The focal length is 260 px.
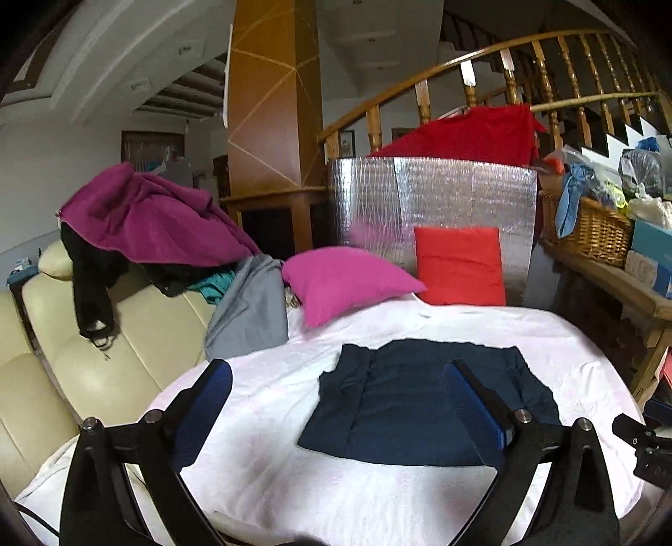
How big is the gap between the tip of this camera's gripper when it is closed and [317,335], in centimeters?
67.2

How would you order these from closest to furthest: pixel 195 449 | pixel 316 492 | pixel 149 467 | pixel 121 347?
1. pixel 149 467
2. pixel 195 449
3. pixel 316 492
4. pixel 121 347

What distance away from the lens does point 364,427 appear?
1.211 feet

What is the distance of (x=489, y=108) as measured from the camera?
839 mm

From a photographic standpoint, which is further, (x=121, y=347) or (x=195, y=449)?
(x=121, y=347)

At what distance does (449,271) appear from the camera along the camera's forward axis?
985 millimetres

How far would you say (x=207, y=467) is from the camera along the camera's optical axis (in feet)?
1.124

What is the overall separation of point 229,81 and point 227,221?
29.69 inches

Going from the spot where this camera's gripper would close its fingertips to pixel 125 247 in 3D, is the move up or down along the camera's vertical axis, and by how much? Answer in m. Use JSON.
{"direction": "up", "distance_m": 0.142}

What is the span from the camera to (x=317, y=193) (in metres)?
1.126

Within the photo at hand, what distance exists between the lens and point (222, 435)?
41.8cm

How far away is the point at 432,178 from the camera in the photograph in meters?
1.029

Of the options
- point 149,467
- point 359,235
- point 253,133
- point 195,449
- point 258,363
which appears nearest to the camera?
point 149,467

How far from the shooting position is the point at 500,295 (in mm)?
918

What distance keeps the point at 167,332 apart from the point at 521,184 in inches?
56.83

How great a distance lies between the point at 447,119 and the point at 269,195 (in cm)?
89.4

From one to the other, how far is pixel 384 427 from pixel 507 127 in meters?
1.300

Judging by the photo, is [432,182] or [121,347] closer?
[121,347]

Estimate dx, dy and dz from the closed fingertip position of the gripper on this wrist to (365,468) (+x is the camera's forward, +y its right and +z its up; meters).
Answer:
(0.214, 0.049, -0.261)

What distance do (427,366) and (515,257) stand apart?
894 millimetres

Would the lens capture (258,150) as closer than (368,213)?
Yes

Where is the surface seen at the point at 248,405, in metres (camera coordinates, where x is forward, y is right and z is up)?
(0.501, -0.191, -0.257)

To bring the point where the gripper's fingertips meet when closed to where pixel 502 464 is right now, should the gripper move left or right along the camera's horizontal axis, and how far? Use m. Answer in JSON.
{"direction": "right", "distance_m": 0.054}

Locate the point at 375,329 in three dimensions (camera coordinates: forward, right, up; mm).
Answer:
(785, 122, -130)

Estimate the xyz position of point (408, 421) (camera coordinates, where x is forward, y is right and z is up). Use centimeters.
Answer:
(36.8, 11.8, -21.8)

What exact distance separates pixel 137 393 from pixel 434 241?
1.197m

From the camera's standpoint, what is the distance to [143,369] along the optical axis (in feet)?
1.579
